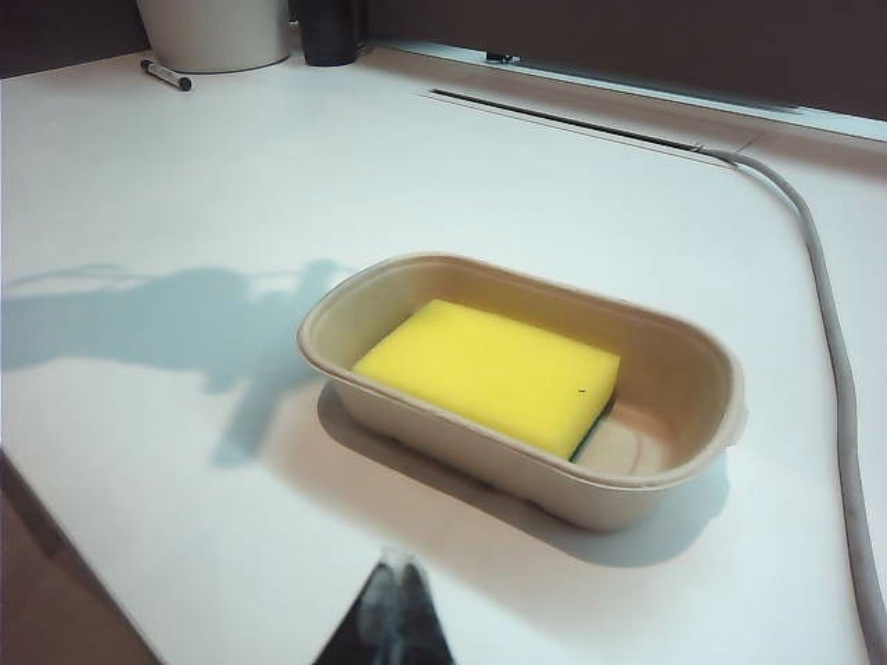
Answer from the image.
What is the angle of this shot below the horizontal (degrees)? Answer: 36
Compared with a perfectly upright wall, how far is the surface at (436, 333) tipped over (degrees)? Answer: 88
